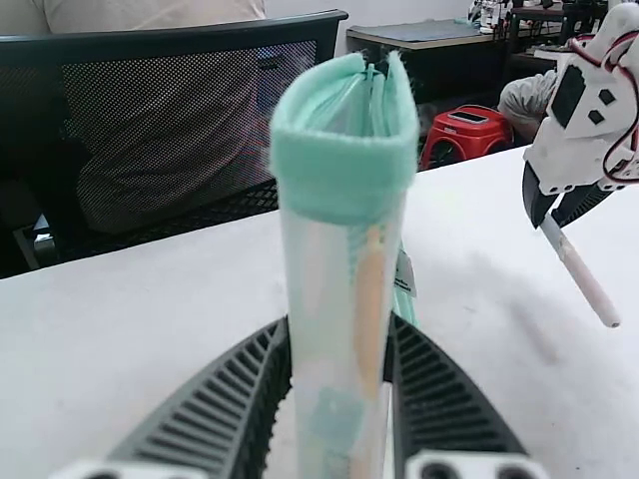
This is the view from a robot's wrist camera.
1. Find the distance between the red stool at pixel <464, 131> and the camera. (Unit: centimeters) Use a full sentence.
The red stool at pixel <464, 131> appears at a camera distance of 217.7 cm.
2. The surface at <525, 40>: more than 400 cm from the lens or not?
No
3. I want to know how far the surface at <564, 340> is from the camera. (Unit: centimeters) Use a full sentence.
The camera is separated from the surface at <564, 340> by 33.4 cm.
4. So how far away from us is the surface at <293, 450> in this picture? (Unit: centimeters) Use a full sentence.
The surface at <293, 450> appears at a camera distance of 27.0 cm.
